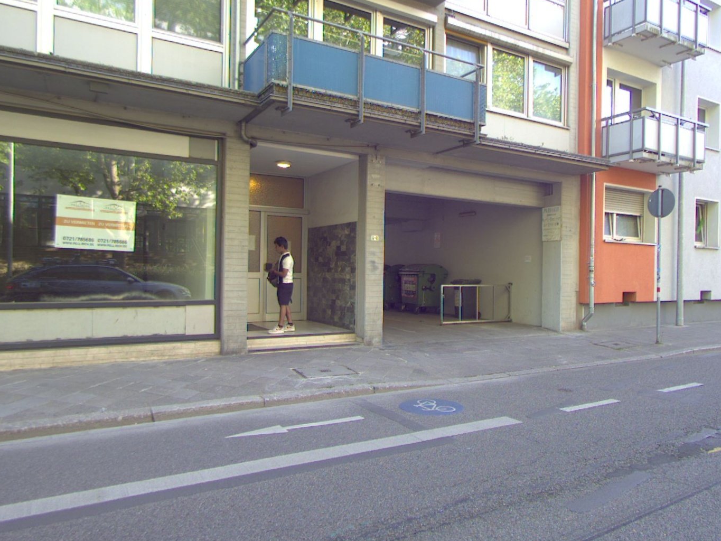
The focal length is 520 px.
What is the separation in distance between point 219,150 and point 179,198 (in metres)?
3.09

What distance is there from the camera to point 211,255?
27.0 ft

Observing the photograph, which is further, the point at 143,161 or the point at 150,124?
the point at 143,161

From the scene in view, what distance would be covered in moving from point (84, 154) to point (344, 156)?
4309 millimetres

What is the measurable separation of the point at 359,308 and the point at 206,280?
2725mm

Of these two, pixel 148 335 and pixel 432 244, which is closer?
pixel 148 335

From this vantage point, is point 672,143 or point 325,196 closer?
point 325,196

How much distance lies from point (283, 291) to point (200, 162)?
2.52 metres

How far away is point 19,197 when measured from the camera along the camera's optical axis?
55.3 feet

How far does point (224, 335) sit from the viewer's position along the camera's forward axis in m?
8.25

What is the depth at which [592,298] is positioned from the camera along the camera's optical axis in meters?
12.7

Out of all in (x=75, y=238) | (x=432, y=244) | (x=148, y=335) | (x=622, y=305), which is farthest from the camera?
(x=432, y=244)

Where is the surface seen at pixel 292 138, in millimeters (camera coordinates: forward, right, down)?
(8742, -1153, -2133)

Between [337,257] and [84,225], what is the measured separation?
4.47 metres

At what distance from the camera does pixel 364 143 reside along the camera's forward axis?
944 centimetres

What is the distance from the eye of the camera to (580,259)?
12.3 meters

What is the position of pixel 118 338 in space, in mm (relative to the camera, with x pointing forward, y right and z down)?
(7537, -3499, 944)

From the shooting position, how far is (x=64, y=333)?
23.7 feet

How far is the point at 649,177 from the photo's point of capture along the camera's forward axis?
44.3ft

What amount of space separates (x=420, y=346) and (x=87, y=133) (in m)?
6.10

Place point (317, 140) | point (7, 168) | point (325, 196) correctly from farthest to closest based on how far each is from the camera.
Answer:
point (7, 168)
point (325, 196)
point (317, 140)

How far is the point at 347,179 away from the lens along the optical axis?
983 cm

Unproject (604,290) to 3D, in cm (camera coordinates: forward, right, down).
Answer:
(1265, 593, 47)
